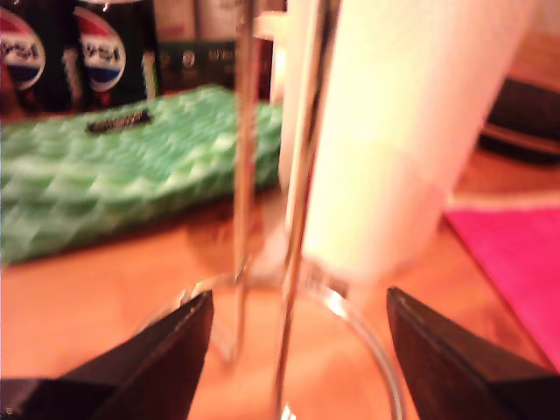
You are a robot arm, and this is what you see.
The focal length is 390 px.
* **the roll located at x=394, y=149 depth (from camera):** 181 millimetres.
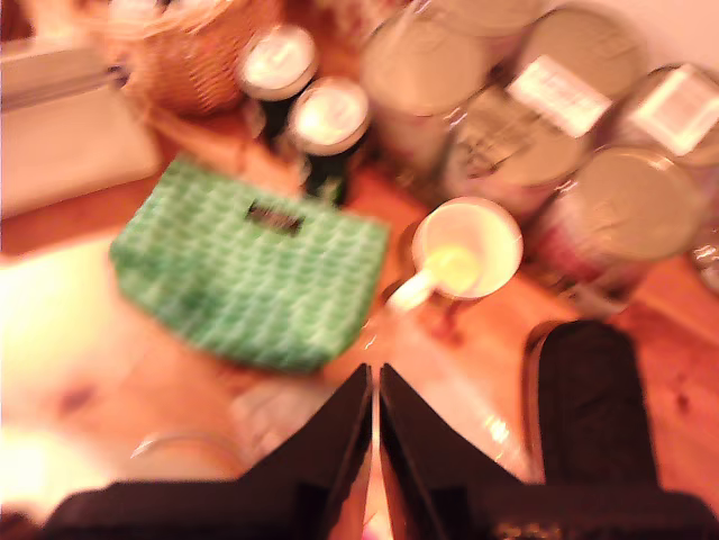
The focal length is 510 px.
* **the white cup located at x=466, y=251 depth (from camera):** 426 millimetres.
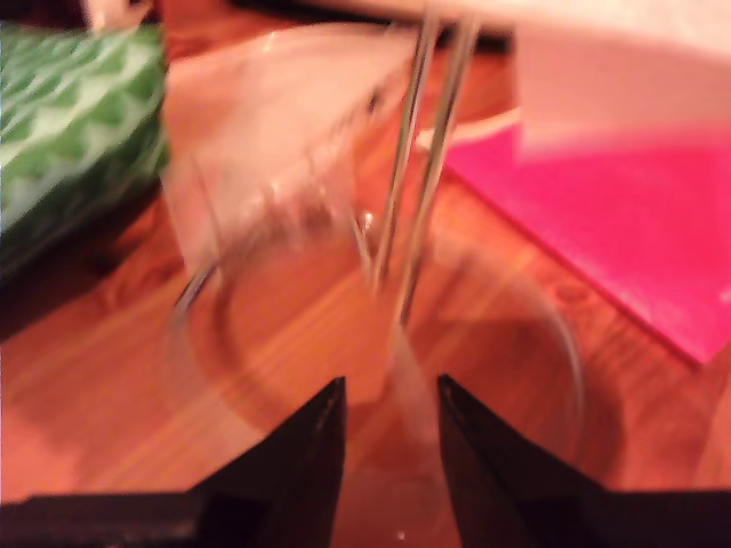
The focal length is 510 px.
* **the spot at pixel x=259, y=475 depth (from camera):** 85 millimetres.
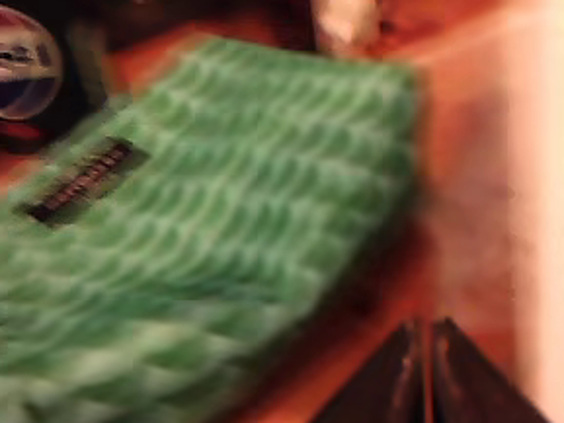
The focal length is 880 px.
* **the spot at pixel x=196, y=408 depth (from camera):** 293 millimetres.
